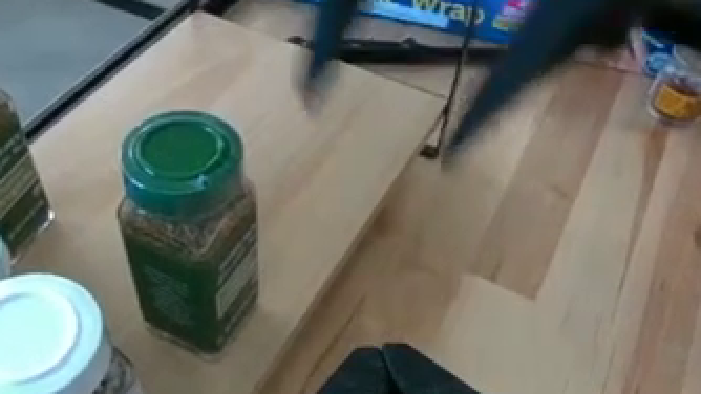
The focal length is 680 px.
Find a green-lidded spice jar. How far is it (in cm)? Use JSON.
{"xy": [187, 208], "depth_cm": 24.3}
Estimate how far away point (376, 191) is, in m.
0.385
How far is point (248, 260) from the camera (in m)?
0.291
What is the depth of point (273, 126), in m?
0.415
